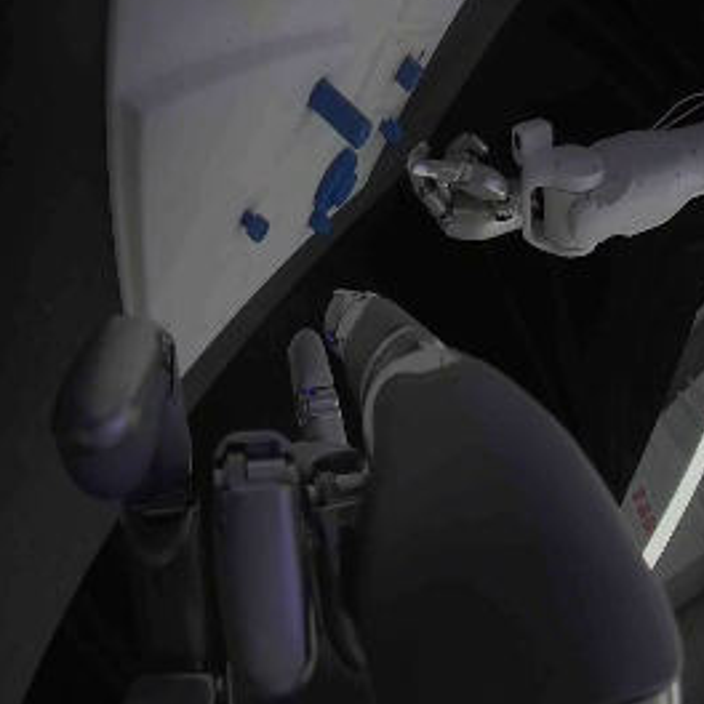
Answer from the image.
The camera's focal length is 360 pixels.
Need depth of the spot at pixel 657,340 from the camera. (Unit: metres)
Approximately 1.013 metres
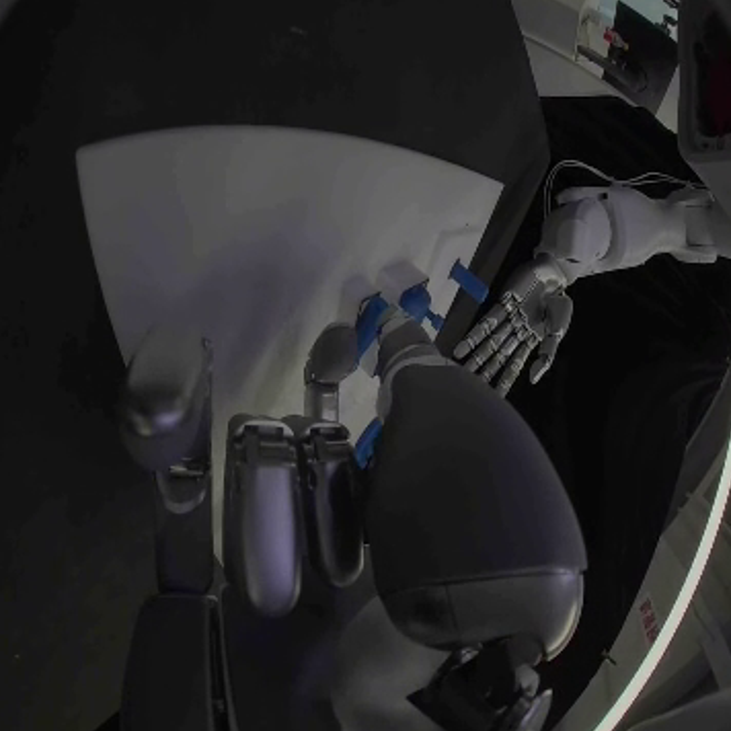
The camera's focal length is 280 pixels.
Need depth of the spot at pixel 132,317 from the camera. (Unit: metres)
Approximately 0.063 metres
